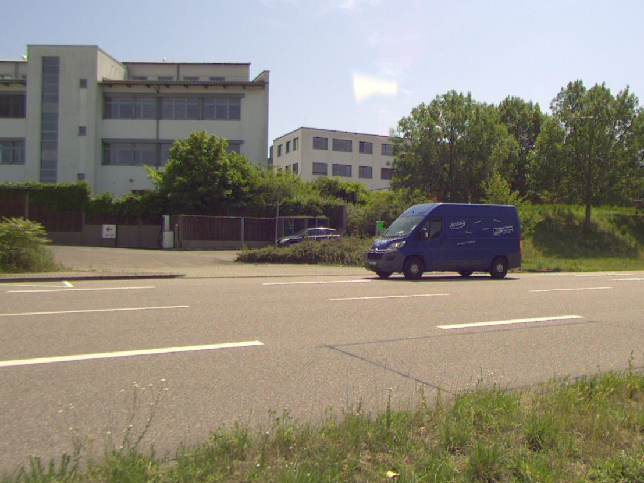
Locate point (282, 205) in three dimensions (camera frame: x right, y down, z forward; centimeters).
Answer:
(-268, -238, 3976)

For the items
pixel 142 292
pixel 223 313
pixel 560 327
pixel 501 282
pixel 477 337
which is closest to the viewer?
pixel 477 337

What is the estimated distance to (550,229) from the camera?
3650 centimetres

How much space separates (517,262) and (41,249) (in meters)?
15.5

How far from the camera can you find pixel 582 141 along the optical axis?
35299 millimetres

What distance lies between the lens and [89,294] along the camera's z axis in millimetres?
11600

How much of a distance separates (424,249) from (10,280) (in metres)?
11.5

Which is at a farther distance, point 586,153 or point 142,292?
point 586,153

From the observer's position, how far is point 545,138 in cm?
3960

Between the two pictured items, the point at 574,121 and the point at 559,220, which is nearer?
the point at 574,121

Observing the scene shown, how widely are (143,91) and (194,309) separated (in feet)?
152

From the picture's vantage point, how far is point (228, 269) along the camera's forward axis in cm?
1918

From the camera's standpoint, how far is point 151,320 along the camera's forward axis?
344 inches

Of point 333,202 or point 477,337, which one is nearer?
point 477,337

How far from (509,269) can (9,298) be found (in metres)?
14.9

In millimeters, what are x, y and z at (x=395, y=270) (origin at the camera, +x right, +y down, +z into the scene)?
(2511, 959, 19275)

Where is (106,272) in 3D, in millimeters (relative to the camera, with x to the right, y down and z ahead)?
(-6308, 854, 17314)

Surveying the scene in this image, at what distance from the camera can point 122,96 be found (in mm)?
51994

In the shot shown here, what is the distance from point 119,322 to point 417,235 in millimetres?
11477

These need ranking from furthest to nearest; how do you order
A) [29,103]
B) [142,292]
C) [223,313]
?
[29,103] → [142,292] → [223,313]

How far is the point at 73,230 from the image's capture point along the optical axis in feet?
135

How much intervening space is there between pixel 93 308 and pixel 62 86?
4708 centimetres

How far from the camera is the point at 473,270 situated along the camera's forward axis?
19432 millimetres
